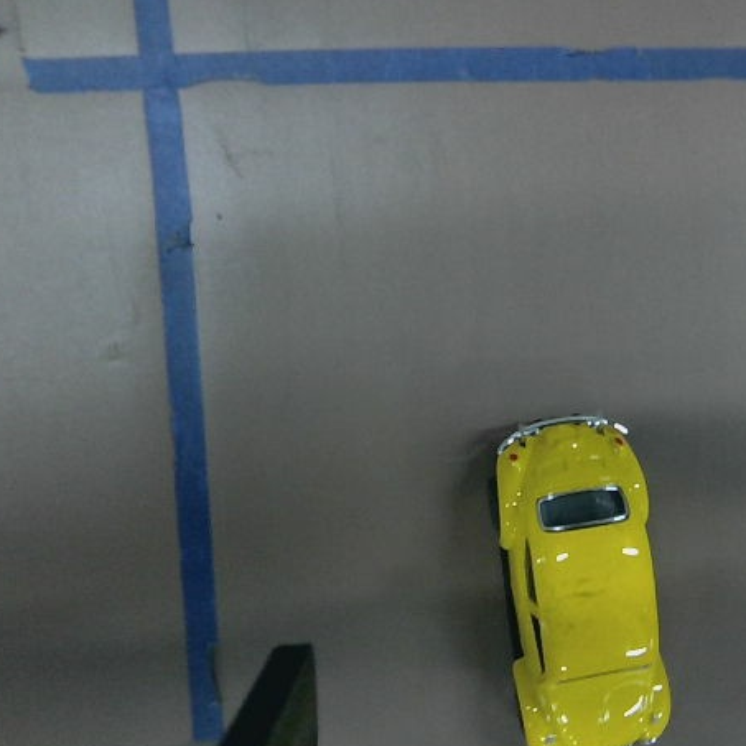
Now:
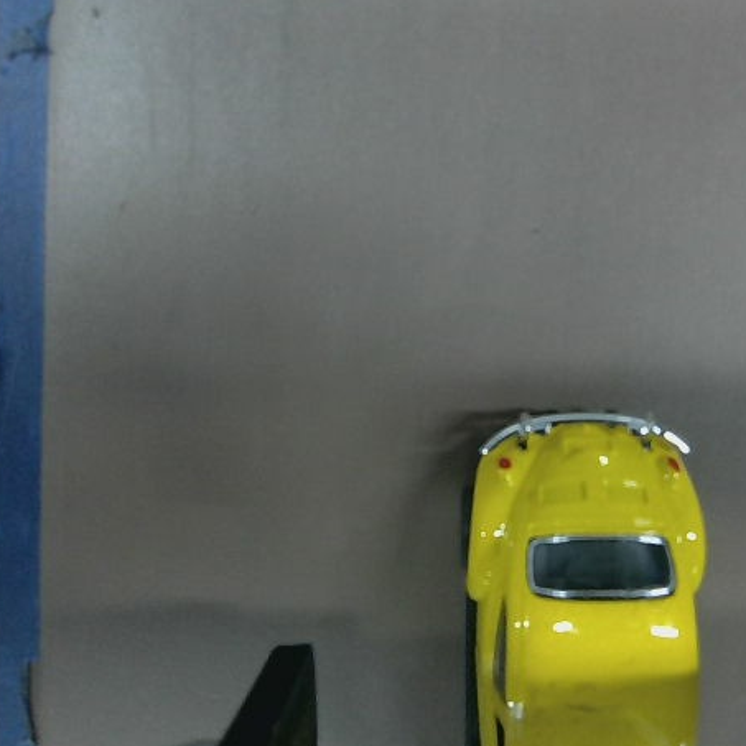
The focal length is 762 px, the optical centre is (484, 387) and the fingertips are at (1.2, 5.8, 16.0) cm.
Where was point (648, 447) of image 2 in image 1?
[601, 433]
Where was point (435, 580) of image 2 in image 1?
[477, 548]
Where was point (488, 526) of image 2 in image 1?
[509, 498]
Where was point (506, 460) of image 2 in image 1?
[514, 455]
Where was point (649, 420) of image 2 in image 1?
[600, 416]
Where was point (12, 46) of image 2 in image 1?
[168, 245]
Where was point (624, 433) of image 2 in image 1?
[586, 427]
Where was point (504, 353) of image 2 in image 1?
[502, 388]
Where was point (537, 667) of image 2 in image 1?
[553, 577]
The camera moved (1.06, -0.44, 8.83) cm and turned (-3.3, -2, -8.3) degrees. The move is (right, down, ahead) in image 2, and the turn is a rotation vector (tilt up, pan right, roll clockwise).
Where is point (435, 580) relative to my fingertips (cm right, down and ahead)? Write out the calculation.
In image 1: (477, 548)
Lens distortion: small
Corrected for the turn = (477, 548) rotated by (3.3, 2, 8.3) degrees = (484, 502)
Shift in y = 502 - 580 = -78 px
Pixels from centre = 502 - 387 = 115 px
Depth = (focal length * move down - pixels from centre * move ahead) / shift = (762 * (-0.44) - 115 * 8.83) / (-78) = (-335.28 - 1015.45) / (-78) = -1350.73 / (-78) = 17.3 cm
Right of the camera = (x - centre x) * depth / focal length = (435 - 484) * 17.3 / 762 = -1.1 cm
Down from the camera = (y - centre y) * depth / focal length = (580 - 387) * 17.3 / 762 = 4.4 cm
From the fingertips = (right, down, depth) - fingertips = (-1.1, 4.4, 17.3) - (1.2, 5.8, 16.0) = (-2.3, -1.4, 1.3) cm
Is that point where the fingertips would close? maybe
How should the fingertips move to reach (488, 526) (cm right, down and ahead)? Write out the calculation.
In image 1: (509, 498)
Lens distortion: small
Corrected for the turn = (509, 498) rotated by (3.3, 2, 8.3) degrees = (522, 458)
Shift in y = 458 - 526 = -68 px
Pixels from centre = 458 - 387 = 71 px
Depth = (focal length * move down - pixels from centre * move ahead) / shift = (762 * (-0.44) - 71 * 8.83) / (-68) = (-335.28 - 626.93) / (-68) = -962.21 / (-68) = 14.2 cm
Right of the camera = (x - centre x) * depth / focal length = (488 - 484) * 14.2 / 762 = 0.1 cm
Down from the camera = (y - centre y) * depth / focal length = (526 - 387) * 14.2 / 762 = 2.6 cm
From the fingertips = (right, down, depth) - fingertips = (0.1, 2.6, 14.2) - (1.2, 5.8, 16.0) = (-1.1, -3.2, -1.8) cm
Is that point where the fingertips would close? no
